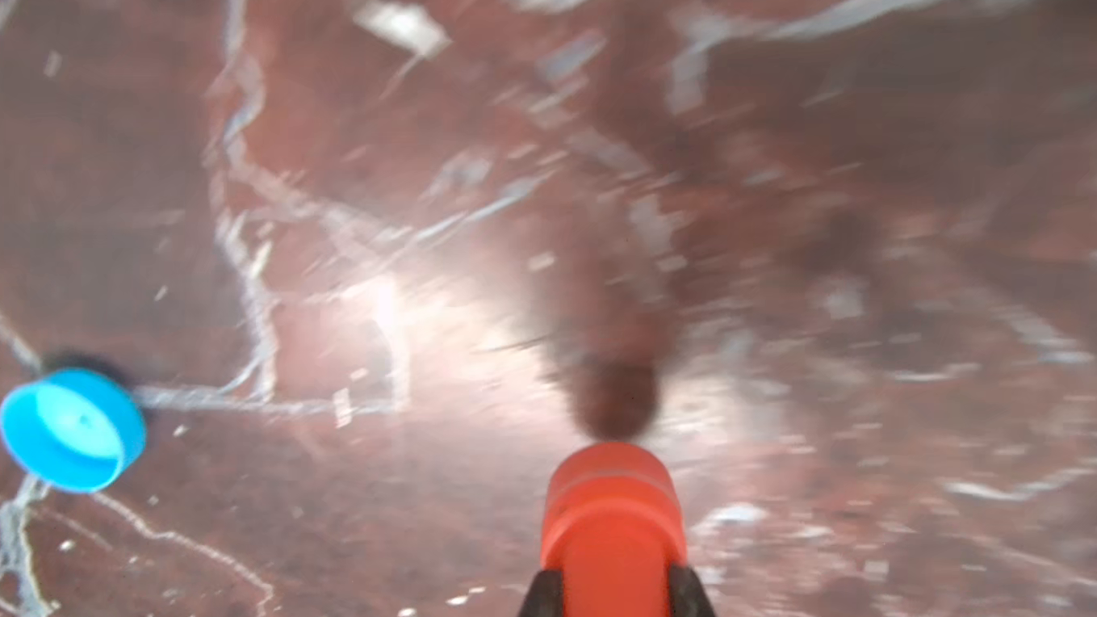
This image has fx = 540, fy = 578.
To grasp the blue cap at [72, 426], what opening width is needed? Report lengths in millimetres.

approx. 29 mm

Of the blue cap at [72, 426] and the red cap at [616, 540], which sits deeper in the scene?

the blue cap

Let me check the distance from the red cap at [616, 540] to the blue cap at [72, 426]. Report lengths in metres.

approx. 0.135 m

